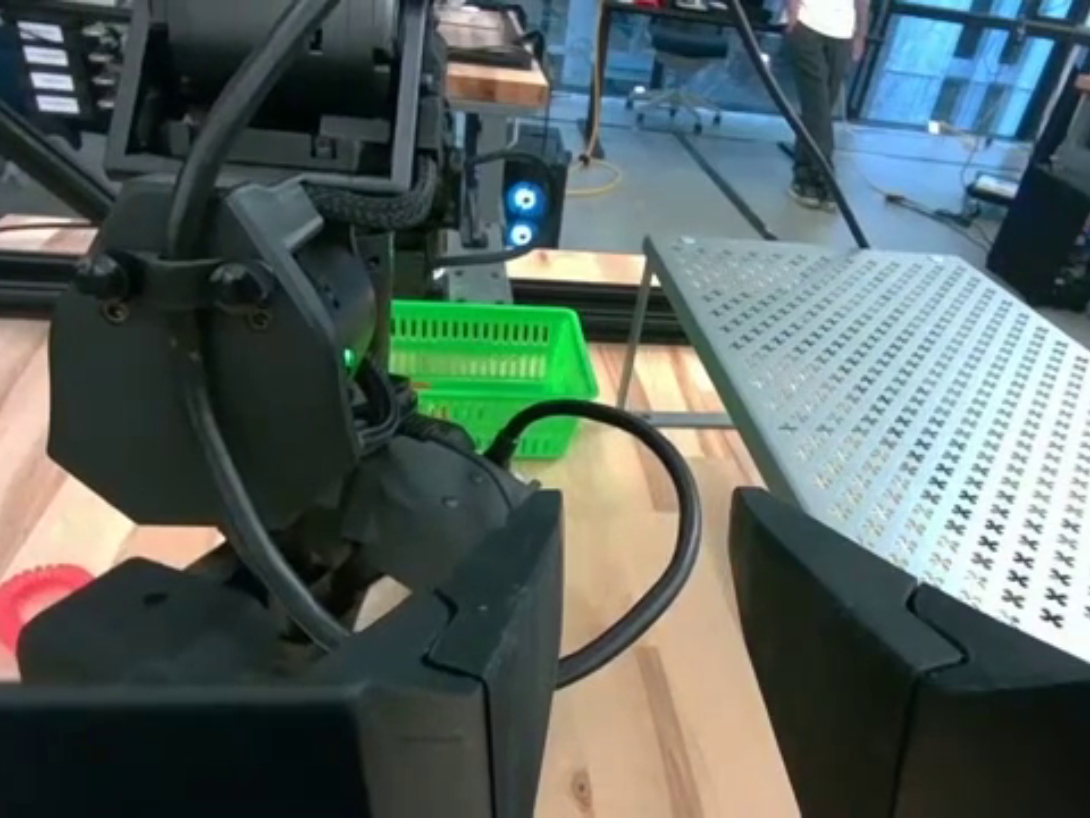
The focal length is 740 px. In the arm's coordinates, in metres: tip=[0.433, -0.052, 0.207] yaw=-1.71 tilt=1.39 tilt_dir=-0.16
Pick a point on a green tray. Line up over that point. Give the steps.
Green tray: at (491, 360)
Spot straight below the gripper: below the picture
Error right in the picture: about -0.065 m
Error up in the picture: about 0.387 m
Picture right, in the arm's axes = (cos(yaw), sin(yaw)) = (cos(-1.71), sin(-1.71)) = (-0.139, -0.990)
Picture up, in the arm's axes = (-sin(yaw), cos(yaw)) = (0.990, -0.139)
Move = error right * picture right + error up * picture up = -0.065 * (-0.139, -0.990) + 0.387 * (0.990, -0.139) = (0.392, 0.011) m
Target = tip + move = (0.433, -0.052) + (0.392, 0.011) = (0.825, -0.041) m
Length of the move = sqrt(0.392^2 + 0.011^2) = 0.392 m
Lined up before the move (within 0.02 m)? 0.392 >= 0.02, so no
